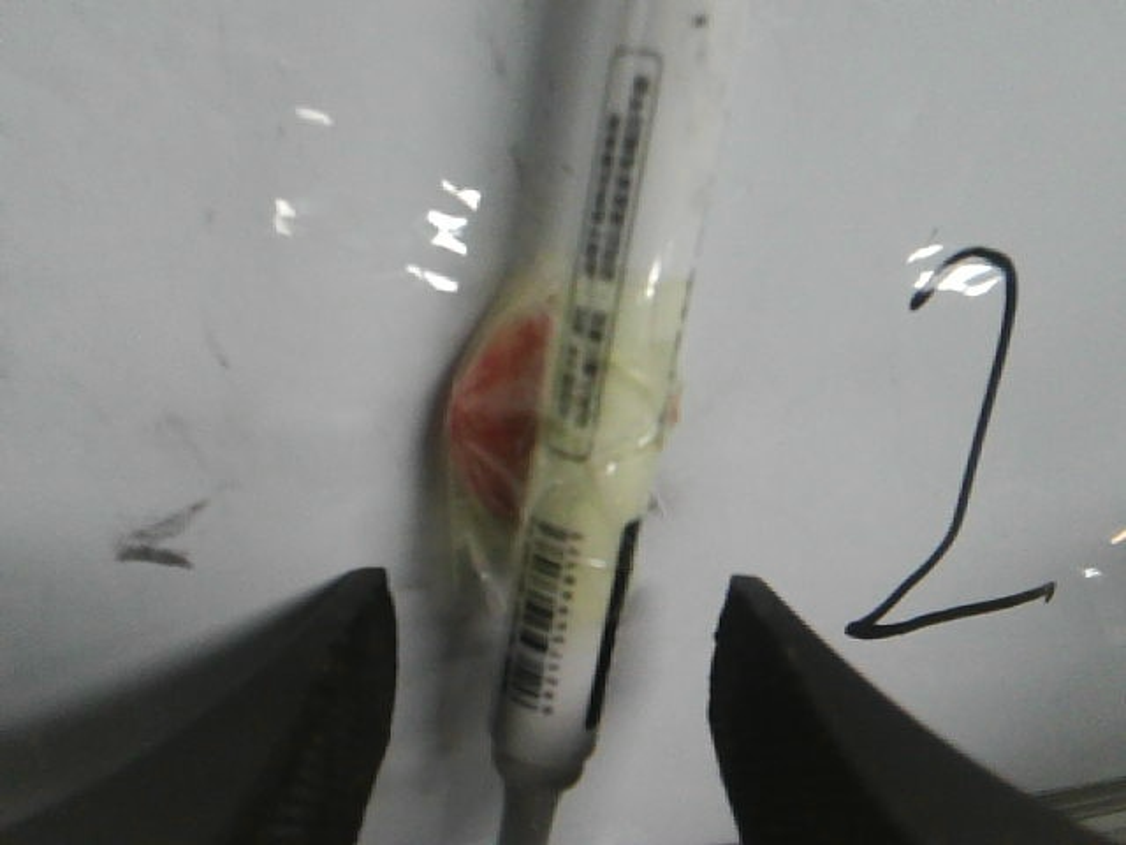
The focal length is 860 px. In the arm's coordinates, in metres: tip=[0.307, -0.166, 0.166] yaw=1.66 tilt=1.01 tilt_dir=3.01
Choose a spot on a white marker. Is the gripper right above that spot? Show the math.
White marker: at (646, 159)
Going straight down, the gripper lands at: (560, 634)
Offset right in the picture ~ -0.009 m (measured in the arm's xy plane; from this camera angle, the point appears right of the landing spot)
Offset up in the picture ~ 0.036 m
Picture right, in the arm's axes = (cos(yaw), sin(yaw)) = (cos(1.66), sin(1.66)) = (-0.089, 0.996)
Picture up, in the arm's axes = (-sin(yaw), cos(yaw)) = (-0.996, -0.089)
Move = offset right * picture right + offset up * picture up = -0.009 * (-0.089, 0.996) + 0.036 * (-0.996, -0.089) = (-0.035, -0.012) m
New position = tip + move = (0.307, -0.166) + (-0.035, -0.012) = (0.272, -0.178) m
Distance to move = sqrt((-0.035)**2 + (-0.012)**2) = 0.037 m
Lined up (within 0.02 m)? 0.037 >= 0.02, so no
